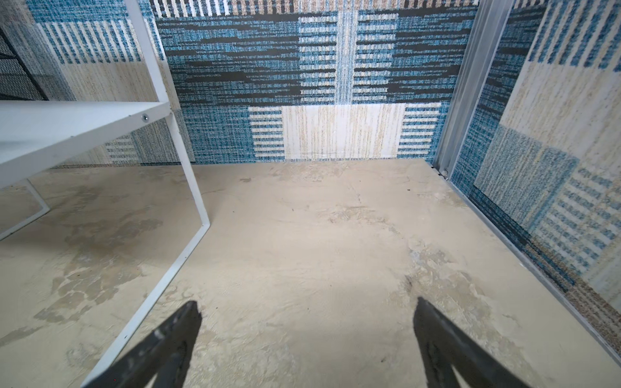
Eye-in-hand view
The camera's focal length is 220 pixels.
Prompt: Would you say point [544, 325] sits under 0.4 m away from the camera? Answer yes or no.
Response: yes

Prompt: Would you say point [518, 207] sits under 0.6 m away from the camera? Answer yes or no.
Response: yes

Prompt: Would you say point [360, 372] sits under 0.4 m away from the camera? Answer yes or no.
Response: yes

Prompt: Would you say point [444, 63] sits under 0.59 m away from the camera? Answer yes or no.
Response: yes

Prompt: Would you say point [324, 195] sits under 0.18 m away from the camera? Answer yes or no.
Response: no

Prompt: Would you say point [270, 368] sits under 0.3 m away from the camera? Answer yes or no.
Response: yes

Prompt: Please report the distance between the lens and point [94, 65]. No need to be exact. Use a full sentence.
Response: Measured from the camera, point [94, 65] is 0.42 m away.

